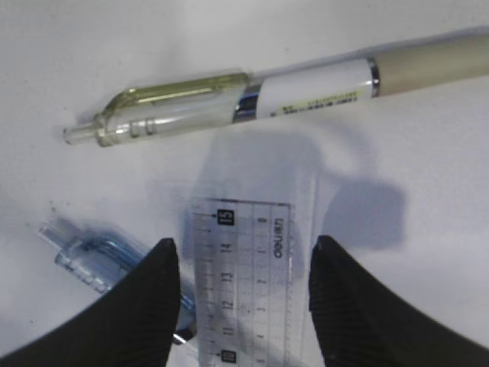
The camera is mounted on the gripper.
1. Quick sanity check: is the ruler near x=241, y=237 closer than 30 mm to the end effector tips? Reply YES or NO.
YES
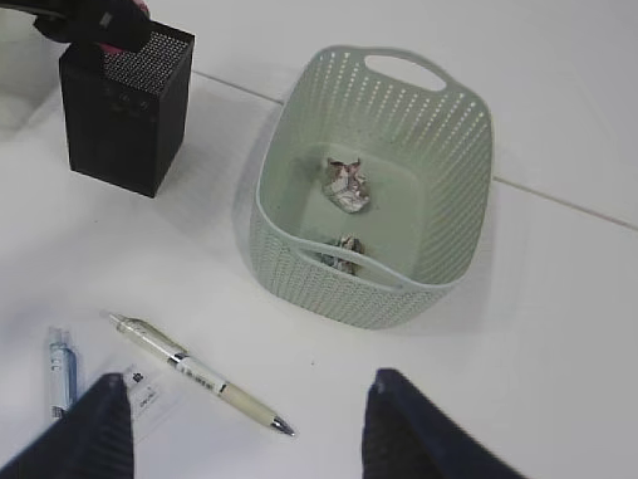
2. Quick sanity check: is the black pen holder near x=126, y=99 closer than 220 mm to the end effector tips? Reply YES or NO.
NO
